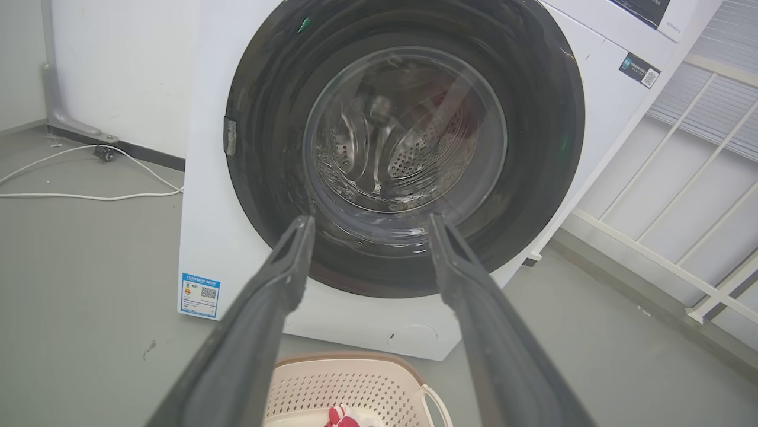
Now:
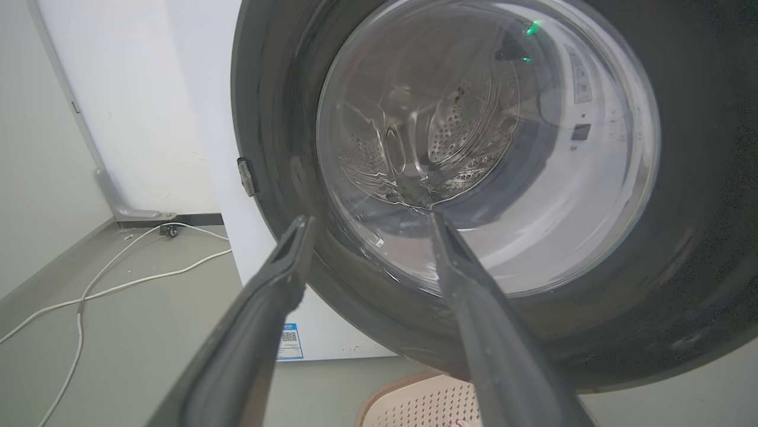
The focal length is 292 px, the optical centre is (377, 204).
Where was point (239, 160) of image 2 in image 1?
[227, 118]
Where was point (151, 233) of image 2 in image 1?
[84, 150]
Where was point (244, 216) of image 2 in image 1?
[211, 170]
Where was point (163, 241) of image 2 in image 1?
[94, 161]
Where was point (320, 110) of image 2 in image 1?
[313, 102]
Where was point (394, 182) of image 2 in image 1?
[352, 183]
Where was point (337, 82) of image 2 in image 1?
[336, 85]
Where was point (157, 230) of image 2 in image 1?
[92, 149]
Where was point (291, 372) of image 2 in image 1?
[201, 329]
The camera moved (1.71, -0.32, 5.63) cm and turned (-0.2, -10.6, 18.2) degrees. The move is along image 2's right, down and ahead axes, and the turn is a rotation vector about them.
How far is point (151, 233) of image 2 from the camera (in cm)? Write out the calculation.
Same point in image 1: (84, 150)
Lens distortion: too large to triangulate
Depth ≈ 105.5 cm
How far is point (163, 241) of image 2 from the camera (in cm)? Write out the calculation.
Same point in image 1: (94, 161)
Lens distortion: too large to triangulate
Depth ≈ 101.5 cm
